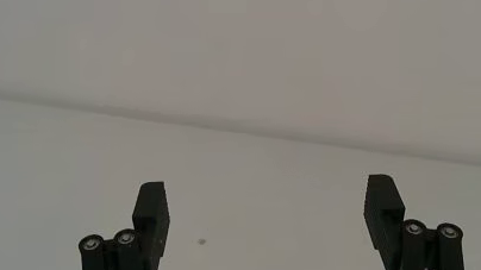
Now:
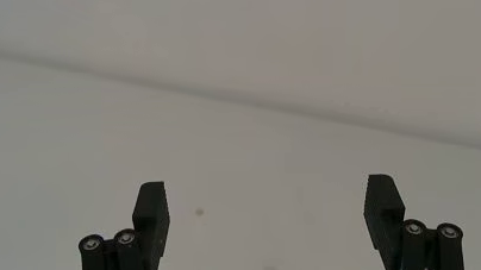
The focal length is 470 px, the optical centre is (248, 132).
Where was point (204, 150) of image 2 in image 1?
[202, 178]
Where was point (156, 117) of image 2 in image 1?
[153, 147]
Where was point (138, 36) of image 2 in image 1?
[133, 68]
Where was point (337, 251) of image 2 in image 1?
out of view
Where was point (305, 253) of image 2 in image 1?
out of view
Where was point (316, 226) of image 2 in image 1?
[318, 249]
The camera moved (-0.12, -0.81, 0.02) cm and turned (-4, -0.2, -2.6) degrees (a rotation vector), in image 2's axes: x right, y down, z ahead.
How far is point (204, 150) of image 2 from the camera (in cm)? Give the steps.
Match in image 1: (202, 178)
Lens distortion: small
Without the rotation = (202, 178) rotated by (4, 0.2, 2.6) degrees = (203, 143)
Disparity in y = 143 − 150 = -7 px, too small to triangulate
Depth by eye ≈ 50.1 cm
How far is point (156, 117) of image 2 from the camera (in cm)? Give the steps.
Match in image 1: (153, 147)
Lens distortion: small
Without the rotation = (153, 147) rotated by (4, 0.2, 2.6) degrees = (155, 110)
Disparity in y = 110 − 117 = -7 px, too small to triangulate
Depth by eye ≈ 54.7 cm
